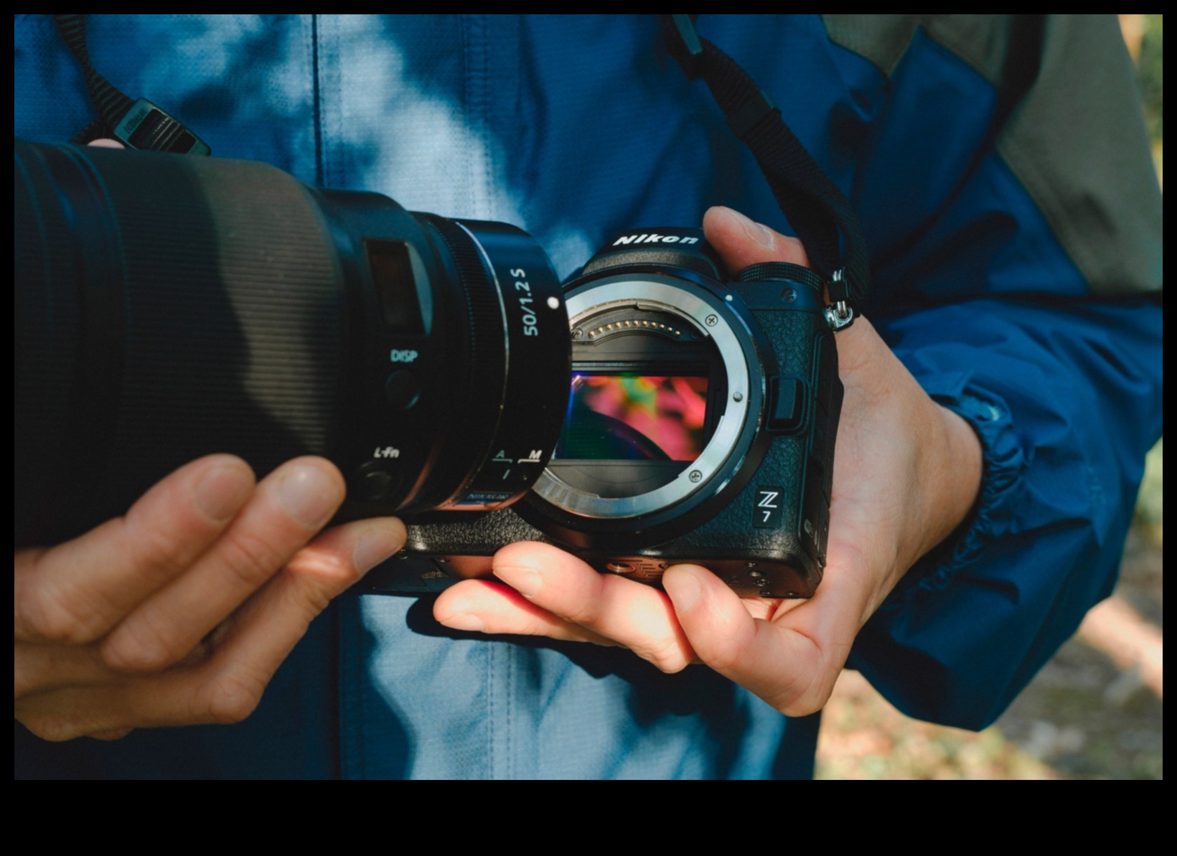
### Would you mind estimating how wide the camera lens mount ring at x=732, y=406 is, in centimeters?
6.6cm

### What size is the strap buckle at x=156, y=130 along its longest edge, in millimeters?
27mm

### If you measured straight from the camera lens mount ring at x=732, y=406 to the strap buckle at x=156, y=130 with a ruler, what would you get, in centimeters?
17.6cm

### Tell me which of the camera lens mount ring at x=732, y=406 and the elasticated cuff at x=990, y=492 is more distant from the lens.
the elasticated cuff

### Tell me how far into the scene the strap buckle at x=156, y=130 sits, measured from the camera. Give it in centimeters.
43.2cm

